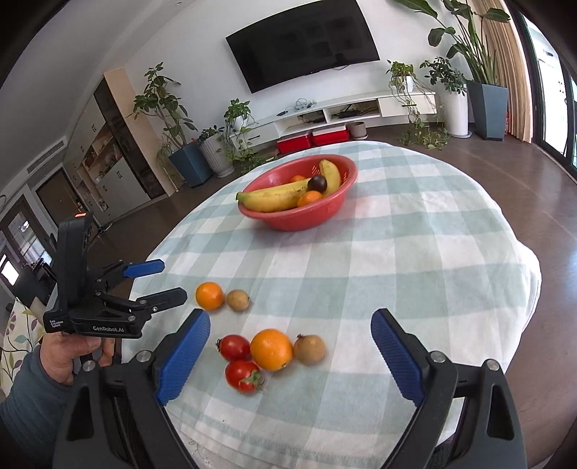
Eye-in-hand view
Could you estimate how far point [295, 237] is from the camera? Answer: 12.5 inches.
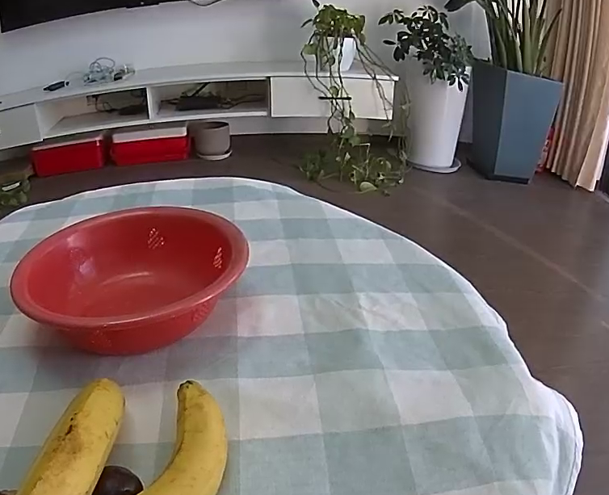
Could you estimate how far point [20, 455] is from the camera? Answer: 10.4 inches.
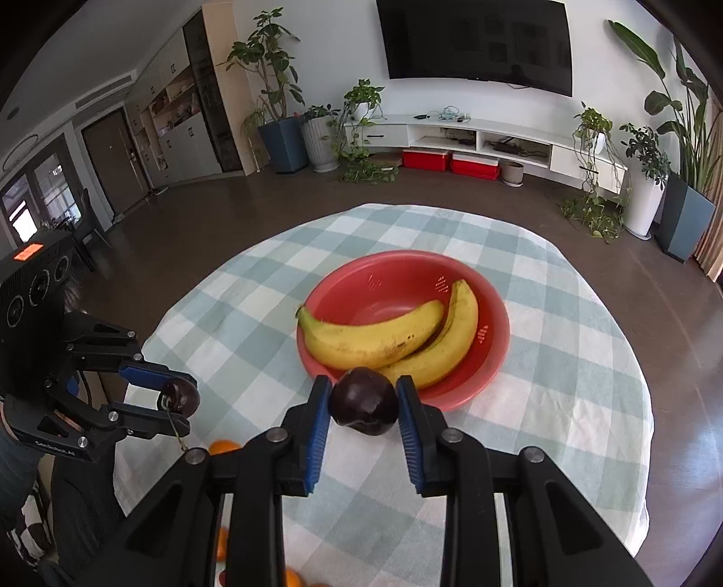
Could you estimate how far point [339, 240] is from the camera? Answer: 17.7 inches.
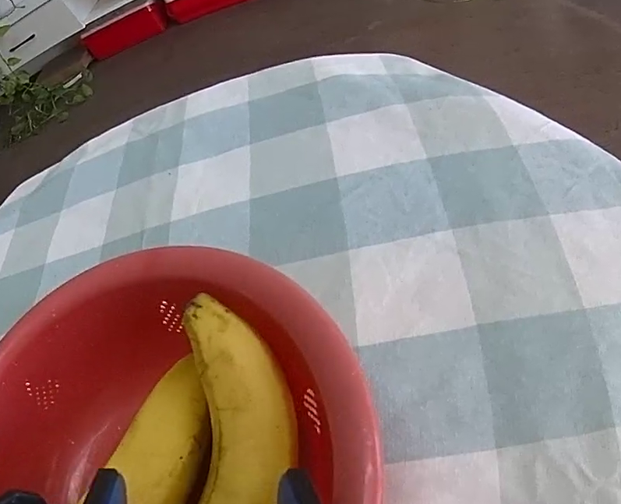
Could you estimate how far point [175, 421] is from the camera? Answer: 6.6 inches.
